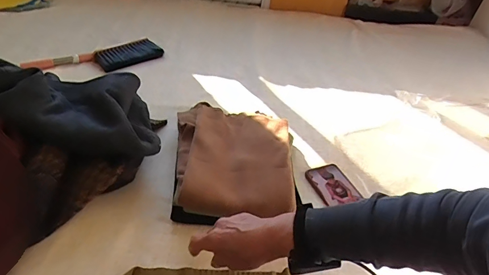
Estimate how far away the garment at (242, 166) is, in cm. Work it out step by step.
Opposite edges: (175, 162), (292, 162)
Real size across the view ≈ 23.8 cm
Size in the image = 292 - 175 = 117 px
Focal length ≈ 360 px
Distance from the camera = focal length × real size / size in the image = 360 × 23.8 / 117 = 73.2 cm
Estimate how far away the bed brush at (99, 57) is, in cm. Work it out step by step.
Opposite edges: (24, 68), (153, 42)
Real size across the view ≈ 37.8 cm
Size in the image = √((153 - 24)² + (68 - 42)²) = 132 px
Distance from the camera = focal length × real size / size in the image = 360 × 37.8 / 132 = 103.1 cm
